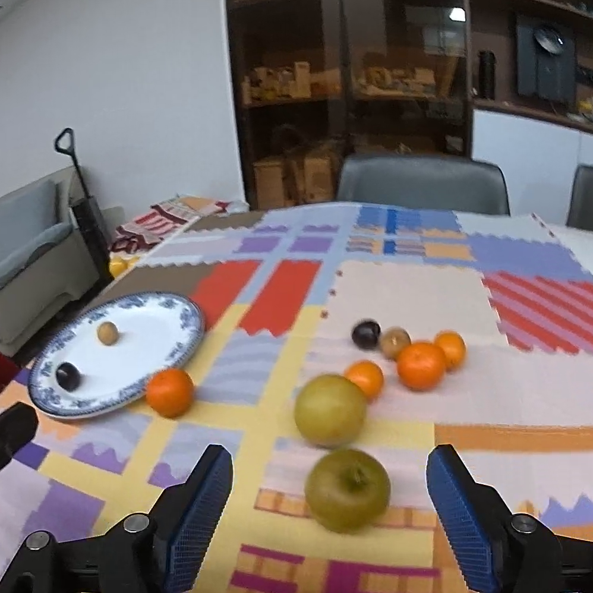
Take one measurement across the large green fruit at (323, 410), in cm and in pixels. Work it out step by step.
Actual size ~ 4.7 cm
Edges: (294, 410), (366, 410)
Size in pixels = 366 - 294 = 72 px
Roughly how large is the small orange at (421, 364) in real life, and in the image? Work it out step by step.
Actual size ~ 3.9 cm
Edges: (421, 341), (421, 391)
Size in pixels = 391 - 341 = 50 px
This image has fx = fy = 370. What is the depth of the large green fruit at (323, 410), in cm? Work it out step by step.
Depth = focal length * actual size / size in pixels = 370 * 4.7 / 72 = 24.2 cm
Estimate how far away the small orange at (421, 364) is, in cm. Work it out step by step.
Depth = focal length * actual size / size in pixels = 370 * 3.9 / 50 = 28.9 cm
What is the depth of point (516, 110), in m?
0.856
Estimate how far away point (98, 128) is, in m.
1.410
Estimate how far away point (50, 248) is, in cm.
147.2
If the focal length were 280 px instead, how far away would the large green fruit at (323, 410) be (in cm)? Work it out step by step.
Depth = focal length * actual size / size in pixels = 280 * 4.7 / 72 = 18.3 cm
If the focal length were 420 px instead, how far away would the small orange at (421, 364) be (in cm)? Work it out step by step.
Depth = focal length * actual size / size in pixels = 420 * 3.9 / 50 = 32.8 cm
